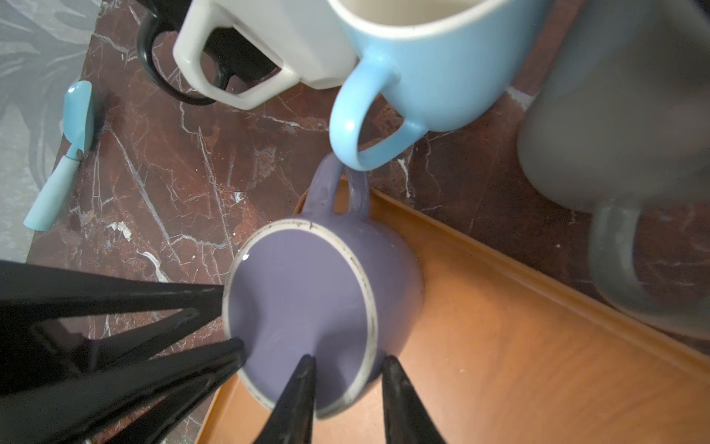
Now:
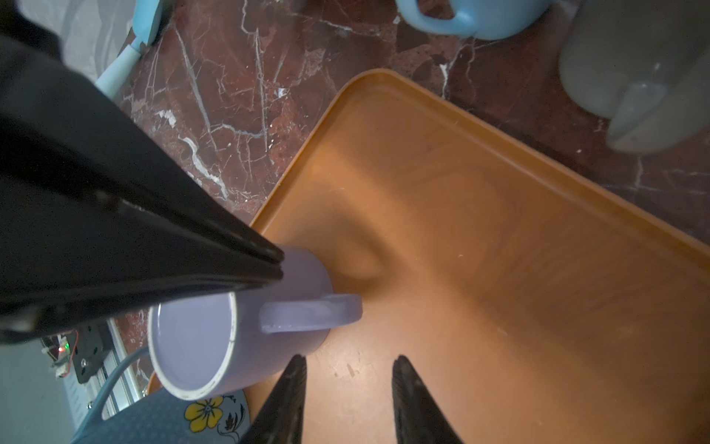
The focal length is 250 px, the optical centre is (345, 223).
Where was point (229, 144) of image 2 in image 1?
[193, 257]
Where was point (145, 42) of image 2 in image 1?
[82, 149]
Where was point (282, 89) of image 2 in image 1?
[238, 193]
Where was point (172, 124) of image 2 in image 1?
[128, 238]
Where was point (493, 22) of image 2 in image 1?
[444, 126]
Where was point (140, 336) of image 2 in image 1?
out of view
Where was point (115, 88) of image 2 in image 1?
[59, 201]
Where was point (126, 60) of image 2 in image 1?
[65, 171]
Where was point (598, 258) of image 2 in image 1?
[603, 366]
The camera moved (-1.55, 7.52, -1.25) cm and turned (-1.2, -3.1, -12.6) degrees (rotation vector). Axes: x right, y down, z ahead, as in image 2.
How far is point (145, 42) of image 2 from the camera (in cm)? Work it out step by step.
Match in image 1: (82, 149)
Lens distortion: small, but non-square pixels can throw off triangulation
Estimated depth ≈ 36.7 cm
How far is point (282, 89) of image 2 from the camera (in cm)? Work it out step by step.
Match in image 1: (238, 193)
Lens distortion: small, but non-square pixels can throw off triangulation
Estimated depth ≈ 25.2 cm
